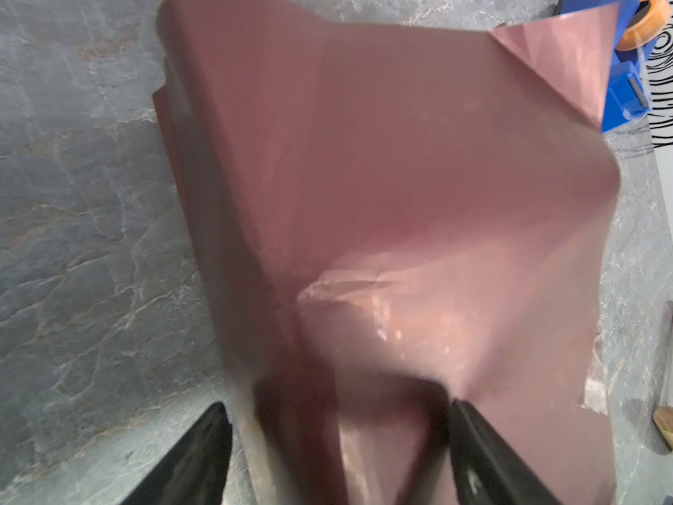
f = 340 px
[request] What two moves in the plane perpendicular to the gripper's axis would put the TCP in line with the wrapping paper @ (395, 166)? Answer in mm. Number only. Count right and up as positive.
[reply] 14, 61
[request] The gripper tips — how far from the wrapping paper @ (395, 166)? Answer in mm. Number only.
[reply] 66
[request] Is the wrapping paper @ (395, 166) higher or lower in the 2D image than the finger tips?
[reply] Higher.
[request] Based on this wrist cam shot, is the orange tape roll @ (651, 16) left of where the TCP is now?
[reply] No.
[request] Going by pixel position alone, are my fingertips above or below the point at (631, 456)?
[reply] Above.
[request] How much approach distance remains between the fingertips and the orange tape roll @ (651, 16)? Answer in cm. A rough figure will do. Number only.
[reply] 26
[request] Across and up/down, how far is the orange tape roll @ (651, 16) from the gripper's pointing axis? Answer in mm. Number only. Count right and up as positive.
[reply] 259, 107
